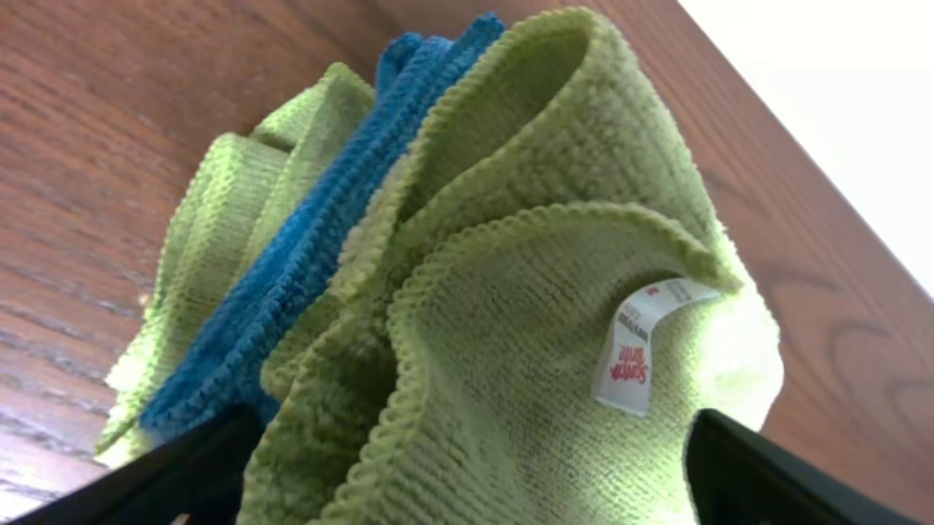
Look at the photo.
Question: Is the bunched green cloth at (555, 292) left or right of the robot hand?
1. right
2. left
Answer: 1

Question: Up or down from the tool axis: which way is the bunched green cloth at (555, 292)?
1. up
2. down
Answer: 1

